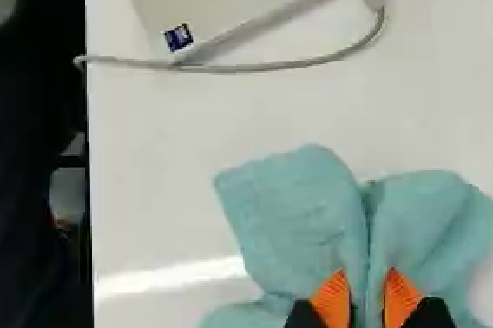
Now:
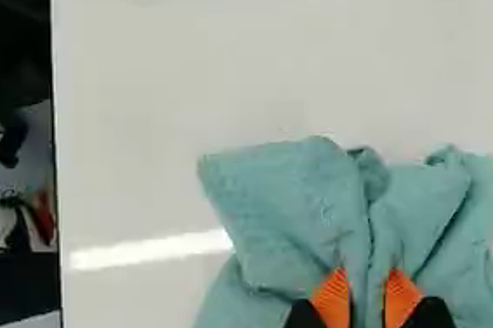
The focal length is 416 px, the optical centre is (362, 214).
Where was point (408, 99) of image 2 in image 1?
[390, 170]
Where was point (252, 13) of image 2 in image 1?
[259, 96]
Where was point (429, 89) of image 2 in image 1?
[407, 161]
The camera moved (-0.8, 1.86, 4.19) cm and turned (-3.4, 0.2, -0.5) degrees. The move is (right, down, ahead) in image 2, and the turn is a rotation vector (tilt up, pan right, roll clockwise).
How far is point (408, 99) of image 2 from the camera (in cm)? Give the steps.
Same point in image 1: (390, 170)
Lens distortion: small
With the camera's turn undone = (390, 170) rotated by (3.4, -0.2, 0.5) degrees = (389, 145)
Shift in y = 145 - 99 = 46 px
Pixels from centre = 145 - 214 = -69 px
Depth = (focal length * move down - pixels from centre * move ahead) / shift = (416 * 1.86 - (-69) * 4.19) / 46 = (773.76 - (-289.11)) / 46 = 1062.87 / 46 = 23.1 cm
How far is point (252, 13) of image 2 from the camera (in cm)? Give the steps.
Same point in image 1: (259, 96)
Lens distortion: small
With the camera's turn undone = (259, 96) rotated by (3.4, -0.2, 0.5) degrees = (257, 68)
Shift in y = 68 - 13 = 55 px
Pixels from centre = 68 - 214 = -146 px
Depth = (focal length * move down - pixels from centre * move ahead) / shift = (416 * 1.86 - (-146) * 4.19) / 55 = (773.76 - (-611.74)) / 55 = 1385.5 / 55 = 25.2 cm
